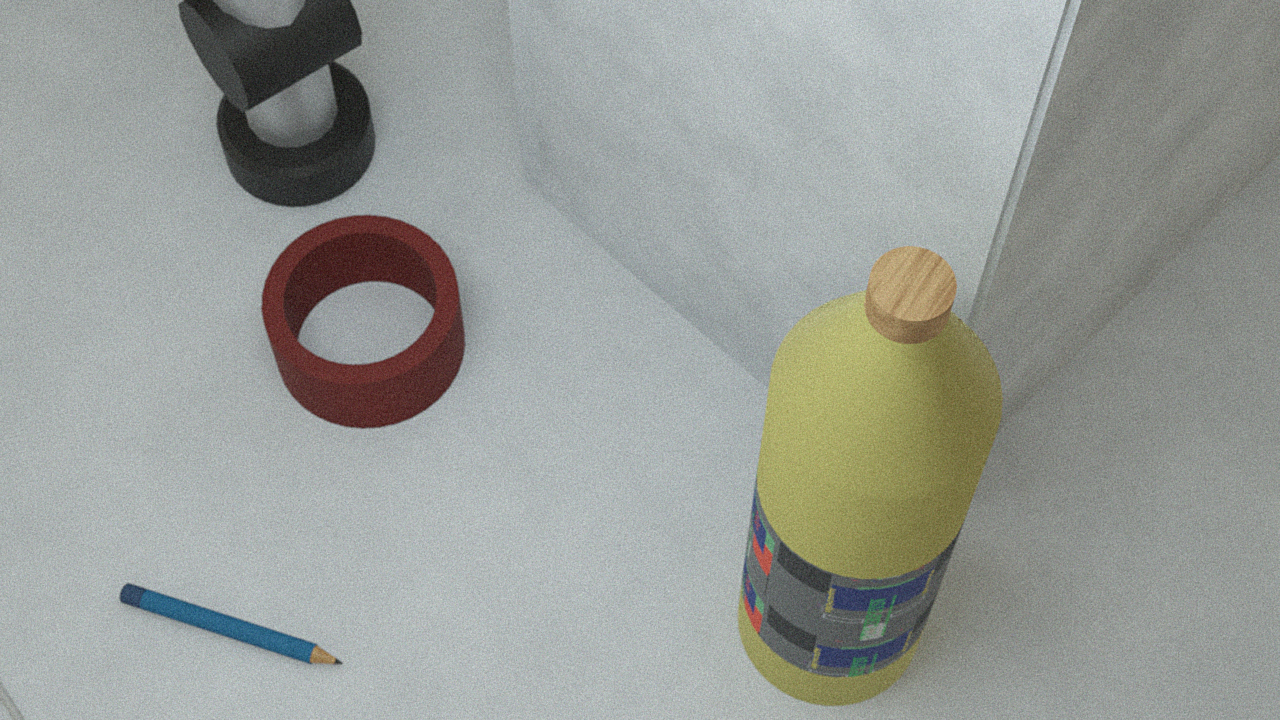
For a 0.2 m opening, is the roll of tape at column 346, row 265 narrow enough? Yes.
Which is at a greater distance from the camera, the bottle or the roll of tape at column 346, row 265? The roll of tape.
